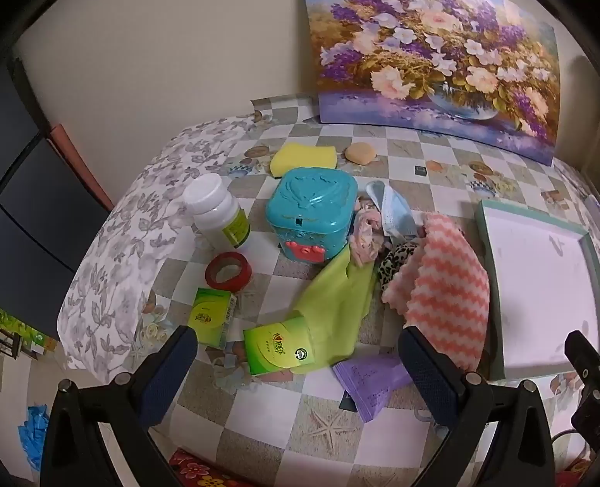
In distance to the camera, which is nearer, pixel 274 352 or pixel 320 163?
pixel 274 352

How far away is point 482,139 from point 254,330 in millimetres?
555

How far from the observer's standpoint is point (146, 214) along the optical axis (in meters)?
0.413

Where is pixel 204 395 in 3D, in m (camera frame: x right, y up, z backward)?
(-0.104, -0.164, -0.204)

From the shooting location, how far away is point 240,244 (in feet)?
0.961

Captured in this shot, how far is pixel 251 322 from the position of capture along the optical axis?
24.8cm

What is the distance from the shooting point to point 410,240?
0.781 ft

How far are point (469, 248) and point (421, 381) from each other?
0.179 metres

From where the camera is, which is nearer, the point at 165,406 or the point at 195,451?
the point at 165,406

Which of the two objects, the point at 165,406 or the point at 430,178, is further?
the point at 430,178

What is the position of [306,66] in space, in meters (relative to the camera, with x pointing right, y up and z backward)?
(0.019, 0.434, -0.462)

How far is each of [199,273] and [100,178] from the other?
4.314 feet

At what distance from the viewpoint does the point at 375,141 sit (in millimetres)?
403

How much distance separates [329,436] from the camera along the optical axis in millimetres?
165

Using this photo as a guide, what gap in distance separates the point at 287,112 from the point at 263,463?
63.8cm

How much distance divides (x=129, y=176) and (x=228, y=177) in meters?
0.919

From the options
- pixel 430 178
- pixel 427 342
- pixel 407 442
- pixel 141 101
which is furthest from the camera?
pixel 141 101

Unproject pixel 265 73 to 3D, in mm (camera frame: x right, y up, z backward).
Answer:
(-85, 441, -493)

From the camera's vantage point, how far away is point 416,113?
0.389m

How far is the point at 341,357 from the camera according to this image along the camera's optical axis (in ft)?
0.670

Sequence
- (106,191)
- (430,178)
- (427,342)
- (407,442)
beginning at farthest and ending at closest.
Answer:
1. (106,191)
2. (430,178)
3. (407,442)
4. (427,342)

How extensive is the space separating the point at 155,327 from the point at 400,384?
0.978ft

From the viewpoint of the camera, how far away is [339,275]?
247 millimetres
